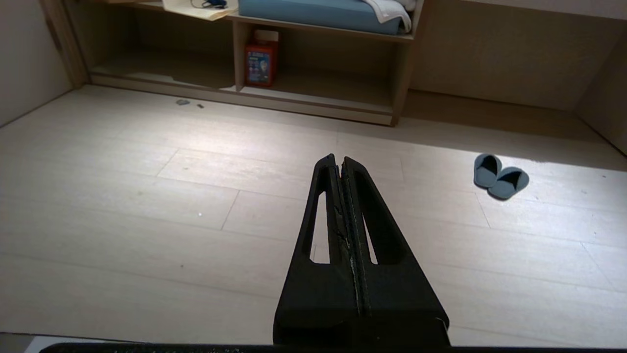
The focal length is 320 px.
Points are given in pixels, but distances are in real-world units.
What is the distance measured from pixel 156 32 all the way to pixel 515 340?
2270 millimetres

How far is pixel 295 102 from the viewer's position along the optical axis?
1.584 metres

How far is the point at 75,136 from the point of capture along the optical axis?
127.6cm

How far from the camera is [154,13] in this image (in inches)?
72.99

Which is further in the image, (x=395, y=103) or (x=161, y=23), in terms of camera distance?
(x=161, y=23)

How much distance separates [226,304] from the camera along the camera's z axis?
0.796 metres

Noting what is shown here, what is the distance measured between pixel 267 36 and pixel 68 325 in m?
1.454

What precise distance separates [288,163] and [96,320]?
2.587 ft

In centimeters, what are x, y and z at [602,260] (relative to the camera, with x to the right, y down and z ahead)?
(95.0, 27.6, 103.7)

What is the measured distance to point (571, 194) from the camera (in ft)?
4.292

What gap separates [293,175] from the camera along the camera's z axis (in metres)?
1.224

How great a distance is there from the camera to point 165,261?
87.3cm

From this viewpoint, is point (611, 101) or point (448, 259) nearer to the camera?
point (448, 259)

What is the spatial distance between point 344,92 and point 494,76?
3.133ft

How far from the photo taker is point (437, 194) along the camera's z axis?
4.006 ft

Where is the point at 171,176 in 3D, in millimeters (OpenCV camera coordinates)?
(-528, -1, 1148)

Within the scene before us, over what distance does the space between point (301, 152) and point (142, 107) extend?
81.7 cm

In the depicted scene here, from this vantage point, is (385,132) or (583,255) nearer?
(583,255)

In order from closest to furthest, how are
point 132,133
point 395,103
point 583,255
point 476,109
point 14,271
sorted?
1. point 14,271
2. point 583,255
3. point 132,133
4. point 395,103
5. point 476,109

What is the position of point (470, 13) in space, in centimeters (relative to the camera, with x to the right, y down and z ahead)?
(84.3, -89.3, 171.6)

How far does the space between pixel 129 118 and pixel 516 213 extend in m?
1.666

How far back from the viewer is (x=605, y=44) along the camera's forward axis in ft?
5.683

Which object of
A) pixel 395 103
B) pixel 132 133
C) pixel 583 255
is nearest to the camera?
pixel 583 255
